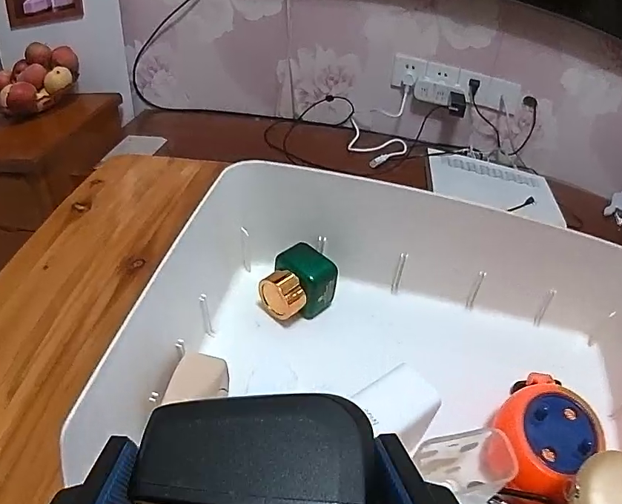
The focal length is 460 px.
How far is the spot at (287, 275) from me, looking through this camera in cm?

28.6 centimetres

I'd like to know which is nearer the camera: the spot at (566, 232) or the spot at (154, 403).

The spot at (154, 403)

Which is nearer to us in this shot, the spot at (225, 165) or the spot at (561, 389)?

The spot at (561, 389)

